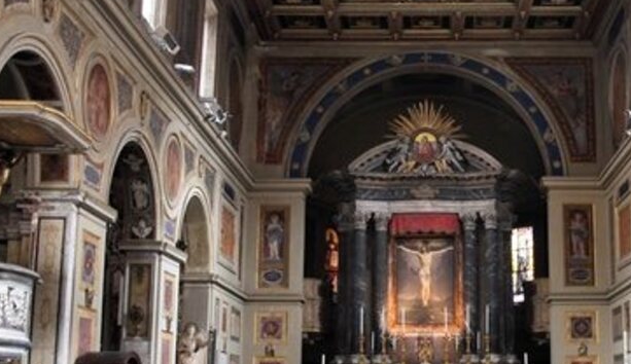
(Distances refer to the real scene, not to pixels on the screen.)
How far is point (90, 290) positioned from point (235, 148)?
10.7m

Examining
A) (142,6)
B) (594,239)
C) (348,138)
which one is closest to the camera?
(142,6)

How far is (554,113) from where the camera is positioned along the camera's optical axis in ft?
81.7

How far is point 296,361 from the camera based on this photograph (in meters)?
24.3

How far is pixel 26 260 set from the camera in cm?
1304

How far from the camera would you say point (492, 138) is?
97.6 ft

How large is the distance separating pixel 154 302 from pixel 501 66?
12.8 meters

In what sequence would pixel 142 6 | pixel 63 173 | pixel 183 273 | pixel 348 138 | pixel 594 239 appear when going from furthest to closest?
pixel 348 138
pixel 594 239
pixel 183 273
pixel 142 6
pixel 63 173

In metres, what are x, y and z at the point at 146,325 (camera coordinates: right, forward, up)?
(-2.65, 16.08, -2.29)

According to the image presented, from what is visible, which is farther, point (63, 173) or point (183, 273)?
point (183, 273)

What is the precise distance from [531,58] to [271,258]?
845cm

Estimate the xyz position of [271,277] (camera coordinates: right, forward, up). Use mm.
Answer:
(-1079, 24834, -2370)

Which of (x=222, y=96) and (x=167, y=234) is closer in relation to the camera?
(x=167, y=234)

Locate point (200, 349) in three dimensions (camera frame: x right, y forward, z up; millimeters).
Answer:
(-2179, 19208, -3200)

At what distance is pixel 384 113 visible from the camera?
29.9 meters

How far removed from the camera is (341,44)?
25.9m

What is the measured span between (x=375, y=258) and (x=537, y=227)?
5.25 metres

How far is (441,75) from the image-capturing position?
2783cm

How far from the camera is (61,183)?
42.9ft

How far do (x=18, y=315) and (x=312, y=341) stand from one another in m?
18.2

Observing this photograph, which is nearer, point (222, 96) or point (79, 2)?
point (79, 2)

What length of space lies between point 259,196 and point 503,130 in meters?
8.64

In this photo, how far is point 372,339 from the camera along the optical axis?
26293 millimetres
